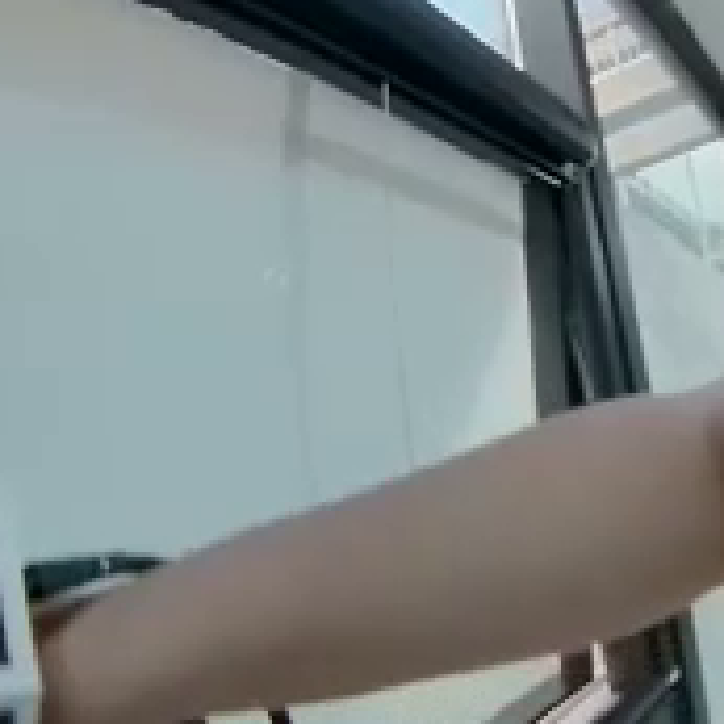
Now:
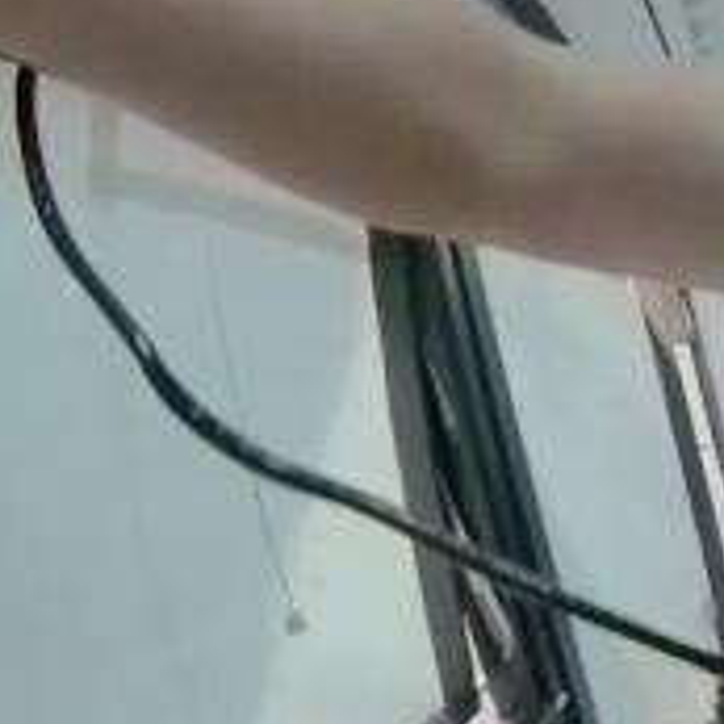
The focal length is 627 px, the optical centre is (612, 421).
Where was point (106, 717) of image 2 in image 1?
hidden
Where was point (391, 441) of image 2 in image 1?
[532, 414]
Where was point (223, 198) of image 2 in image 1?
[394, 179]
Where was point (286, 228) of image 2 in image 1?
[452, 204]
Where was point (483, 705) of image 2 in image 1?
[595, 676]
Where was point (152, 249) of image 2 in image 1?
[331, 216]
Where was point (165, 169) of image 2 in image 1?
[344, 148]
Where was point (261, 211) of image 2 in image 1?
[427, 193]
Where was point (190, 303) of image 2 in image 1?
[361, 267]
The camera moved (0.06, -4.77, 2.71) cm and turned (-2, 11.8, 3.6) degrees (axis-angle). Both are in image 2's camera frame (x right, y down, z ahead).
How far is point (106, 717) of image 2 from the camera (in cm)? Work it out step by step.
Same point in image 1: hidden, so can't triangulate
Depth: about 34.2 cm
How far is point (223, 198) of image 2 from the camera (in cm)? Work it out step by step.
Same point in image 1: (394, 179)
Lens distortion: too large to triangulate
Depth: about 52.9 cm
